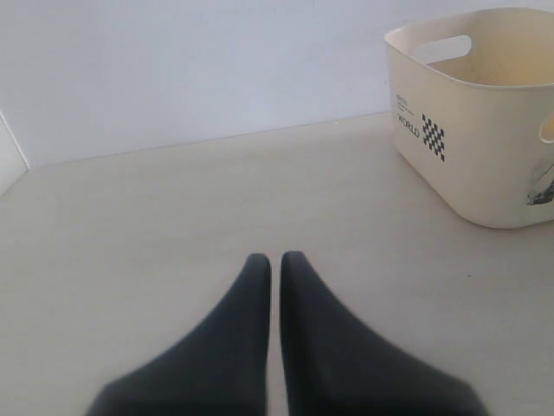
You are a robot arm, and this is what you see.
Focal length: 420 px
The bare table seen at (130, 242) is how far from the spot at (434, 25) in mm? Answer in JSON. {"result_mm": 441}
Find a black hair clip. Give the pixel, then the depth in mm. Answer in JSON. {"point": null, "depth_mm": null}
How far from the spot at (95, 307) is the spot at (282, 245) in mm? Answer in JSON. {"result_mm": 192}
